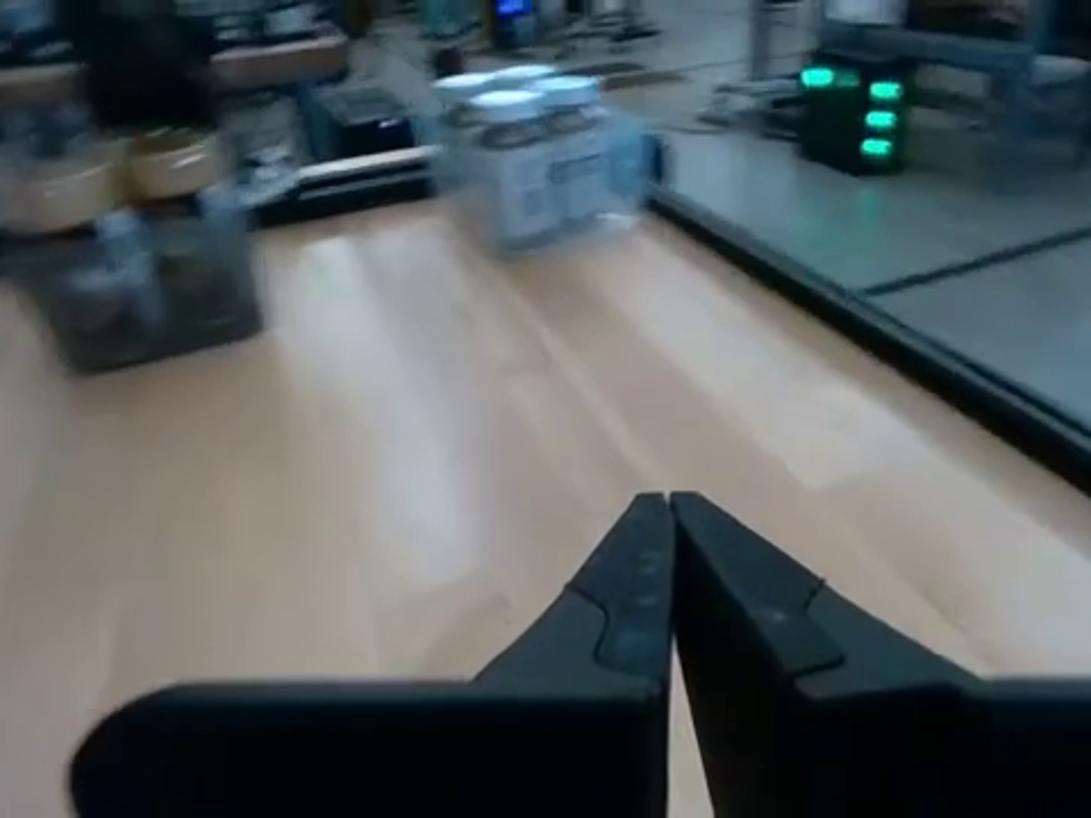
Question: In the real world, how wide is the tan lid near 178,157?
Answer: 2.0 inches

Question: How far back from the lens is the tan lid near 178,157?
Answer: 16.8 inches

